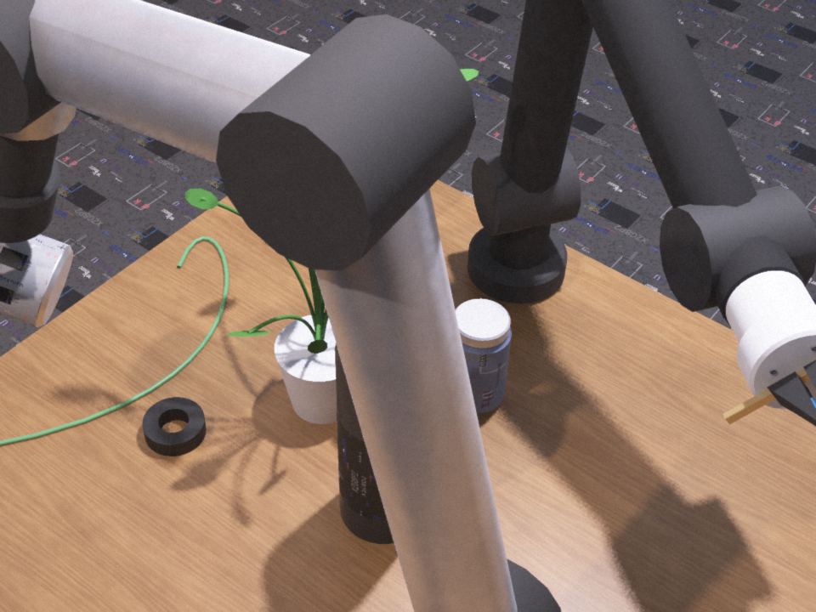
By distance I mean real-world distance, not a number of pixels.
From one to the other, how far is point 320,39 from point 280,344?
1828mm

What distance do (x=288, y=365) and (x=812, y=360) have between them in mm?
536

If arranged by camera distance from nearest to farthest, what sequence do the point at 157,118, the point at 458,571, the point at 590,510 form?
the point at 157,118
the point at 458,571
the point at 590,510

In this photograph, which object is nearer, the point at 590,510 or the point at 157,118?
the point at 157,118

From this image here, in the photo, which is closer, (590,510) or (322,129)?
(322,129)

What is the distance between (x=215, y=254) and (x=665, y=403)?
0.560 m

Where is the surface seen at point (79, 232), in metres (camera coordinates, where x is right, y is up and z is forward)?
(-0.660, 0.148, 2.432)

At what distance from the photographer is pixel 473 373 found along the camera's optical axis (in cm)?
124.6

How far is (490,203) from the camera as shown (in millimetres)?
1339

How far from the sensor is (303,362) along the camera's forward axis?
48.47 inches

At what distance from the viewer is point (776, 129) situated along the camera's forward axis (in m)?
2.722

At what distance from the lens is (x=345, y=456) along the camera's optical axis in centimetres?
111.1

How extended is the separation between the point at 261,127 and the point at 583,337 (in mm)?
811

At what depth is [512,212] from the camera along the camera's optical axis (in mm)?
1322

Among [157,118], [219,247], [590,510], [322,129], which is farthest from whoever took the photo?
[219,247]

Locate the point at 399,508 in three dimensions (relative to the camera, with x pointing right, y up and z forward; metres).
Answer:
(-0.005, -0.137, 0.821)

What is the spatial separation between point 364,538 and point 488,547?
1.120 feet

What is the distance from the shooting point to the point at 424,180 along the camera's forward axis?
670 millimetres

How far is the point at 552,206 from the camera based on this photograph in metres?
1.335

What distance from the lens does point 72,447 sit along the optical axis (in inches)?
49.41

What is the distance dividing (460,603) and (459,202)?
75.4cm

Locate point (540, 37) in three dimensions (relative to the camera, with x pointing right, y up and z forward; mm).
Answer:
(127, 257, 1160)
